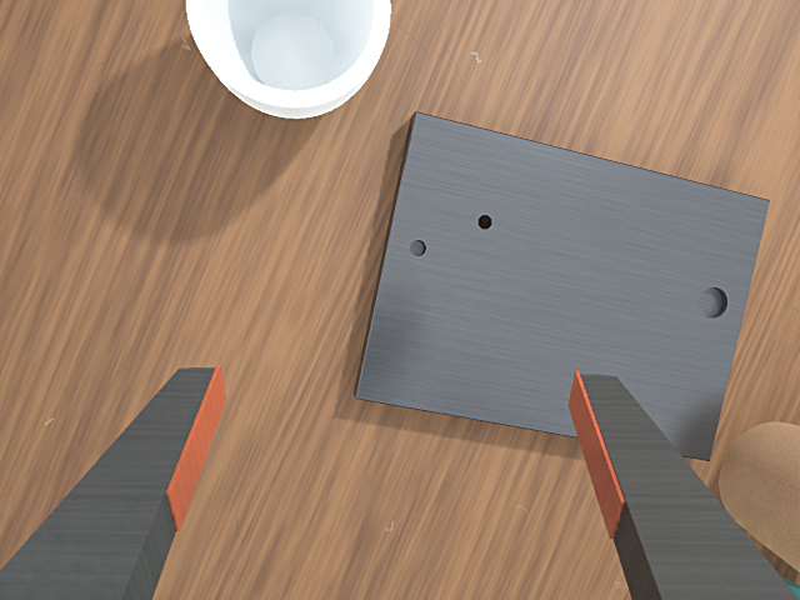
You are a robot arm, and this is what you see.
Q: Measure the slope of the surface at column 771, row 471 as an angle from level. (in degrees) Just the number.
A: 86
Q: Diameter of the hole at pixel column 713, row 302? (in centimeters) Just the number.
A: 1.2
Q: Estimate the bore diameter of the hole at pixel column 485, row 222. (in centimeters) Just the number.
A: 0.5
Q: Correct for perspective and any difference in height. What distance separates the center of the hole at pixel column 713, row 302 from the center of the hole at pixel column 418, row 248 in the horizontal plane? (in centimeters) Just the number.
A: 11.6
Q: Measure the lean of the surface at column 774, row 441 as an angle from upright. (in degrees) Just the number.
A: 5
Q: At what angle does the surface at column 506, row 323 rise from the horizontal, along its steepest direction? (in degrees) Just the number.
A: 0
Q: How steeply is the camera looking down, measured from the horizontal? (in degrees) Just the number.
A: 81
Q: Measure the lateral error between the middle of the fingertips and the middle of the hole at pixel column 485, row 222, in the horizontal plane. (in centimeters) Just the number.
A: 5.9
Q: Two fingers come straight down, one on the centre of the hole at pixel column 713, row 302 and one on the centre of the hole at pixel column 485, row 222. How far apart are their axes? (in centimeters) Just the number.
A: 9.5
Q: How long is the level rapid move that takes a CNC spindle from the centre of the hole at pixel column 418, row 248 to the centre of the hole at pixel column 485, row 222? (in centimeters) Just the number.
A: 2.6
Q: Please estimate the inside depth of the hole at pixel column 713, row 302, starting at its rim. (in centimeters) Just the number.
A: 0.3
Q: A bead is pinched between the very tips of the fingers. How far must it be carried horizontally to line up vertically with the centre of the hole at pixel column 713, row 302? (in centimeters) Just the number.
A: 13.8
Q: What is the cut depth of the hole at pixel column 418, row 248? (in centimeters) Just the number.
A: 0.5
